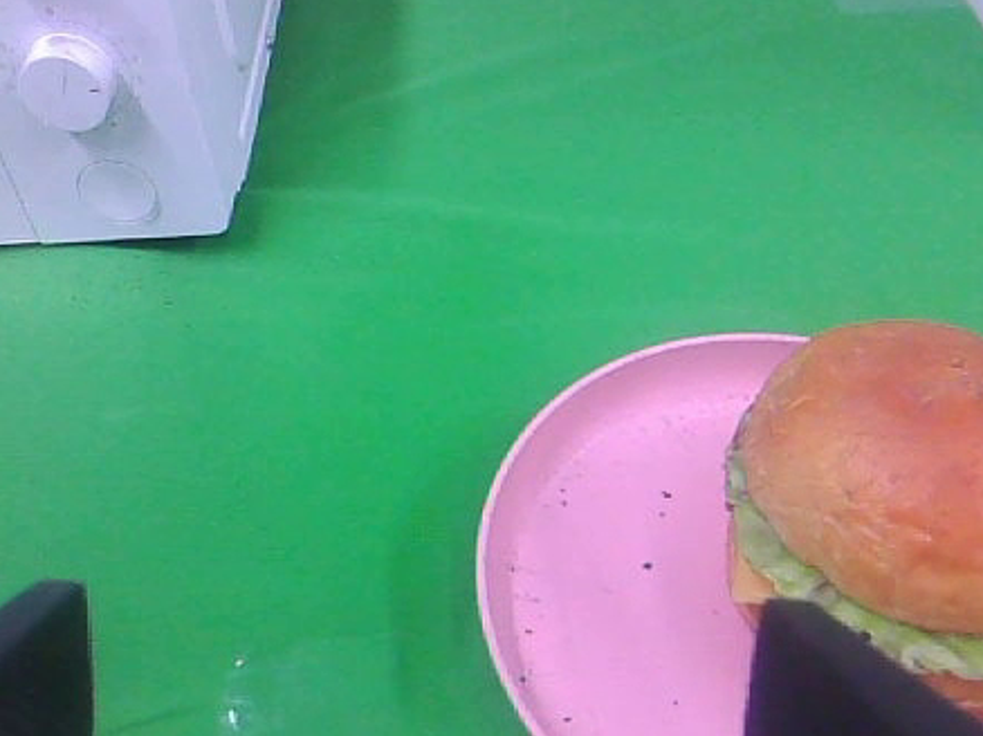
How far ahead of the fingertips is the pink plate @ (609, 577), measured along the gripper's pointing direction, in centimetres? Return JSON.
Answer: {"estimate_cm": 24.8}
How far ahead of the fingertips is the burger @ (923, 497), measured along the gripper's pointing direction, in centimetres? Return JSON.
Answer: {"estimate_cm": 17.4}
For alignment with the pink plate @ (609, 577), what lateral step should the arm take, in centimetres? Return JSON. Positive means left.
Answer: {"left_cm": -6.9}
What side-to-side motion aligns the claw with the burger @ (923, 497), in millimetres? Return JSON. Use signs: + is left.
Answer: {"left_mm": -139}
